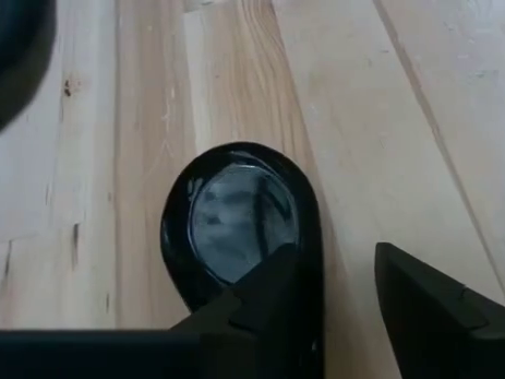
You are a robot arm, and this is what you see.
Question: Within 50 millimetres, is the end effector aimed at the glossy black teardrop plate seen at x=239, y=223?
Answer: Yes

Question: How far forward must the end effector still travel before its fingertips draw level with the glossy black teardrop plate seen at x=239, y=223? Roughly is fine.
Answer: Roughly 7 millimetres ahead of the tips.

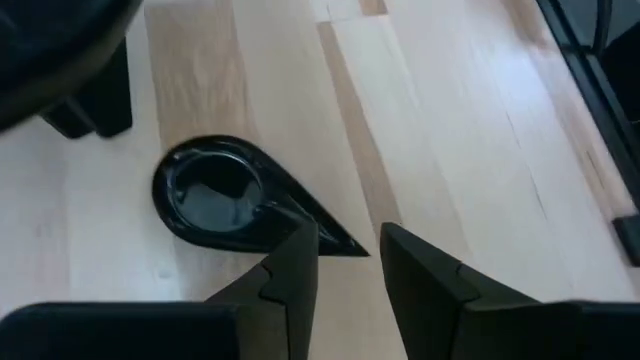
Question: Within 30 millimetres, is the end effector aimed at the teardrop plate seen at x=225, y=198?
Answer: No

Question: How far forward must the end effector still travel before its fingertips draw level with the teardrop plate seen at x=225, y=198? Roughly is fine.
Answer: Roughly 34 millimetres ahead of the tips.

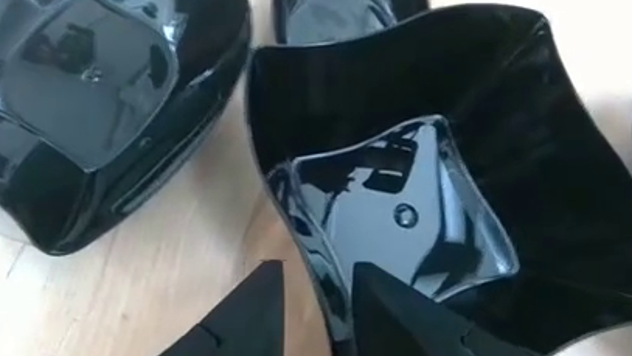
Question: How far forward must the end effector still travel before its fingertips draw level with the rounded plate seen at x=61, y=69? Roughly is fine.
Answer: Roughly 43 millimetres ahead of the tips.

